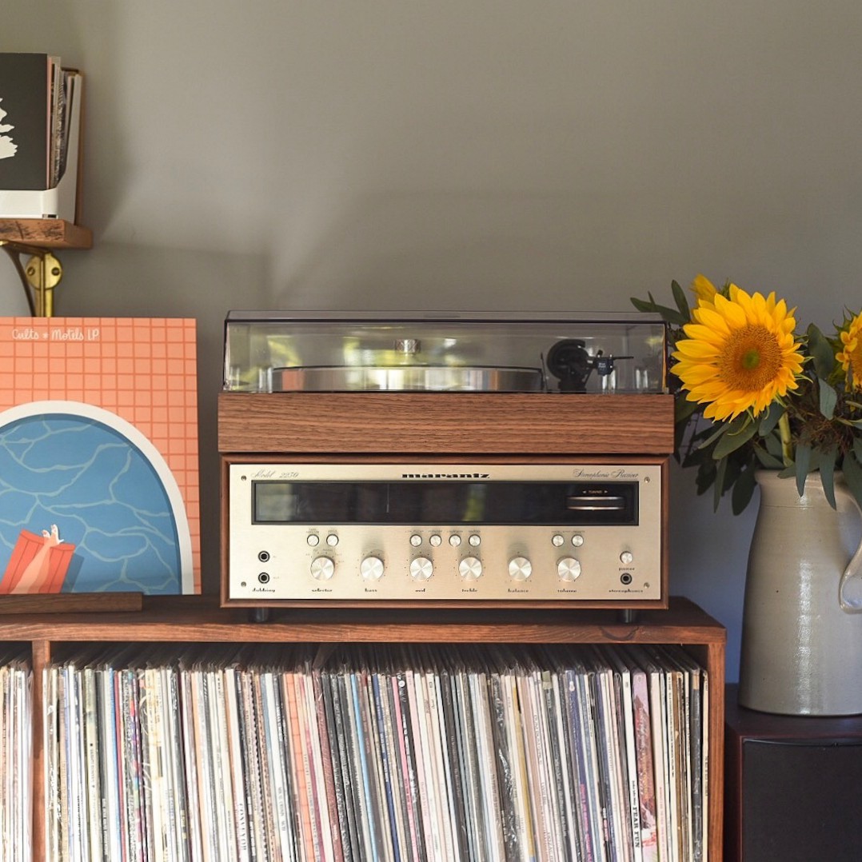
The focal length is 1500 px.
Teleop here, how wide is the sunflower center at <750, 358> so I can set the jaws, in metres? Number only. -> 0.071
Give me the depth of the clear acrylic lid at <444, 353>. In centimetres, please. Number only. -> 159.1
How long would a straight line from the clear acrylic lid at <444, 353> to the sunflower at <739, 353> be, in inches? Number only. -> 12.0
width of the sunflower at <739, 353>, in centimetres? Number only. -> 13.6
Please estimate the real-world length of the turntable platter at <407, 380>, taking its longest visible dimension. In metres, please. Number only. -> 0.283
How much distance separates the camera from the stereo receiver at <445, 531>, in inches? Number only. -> 61.3
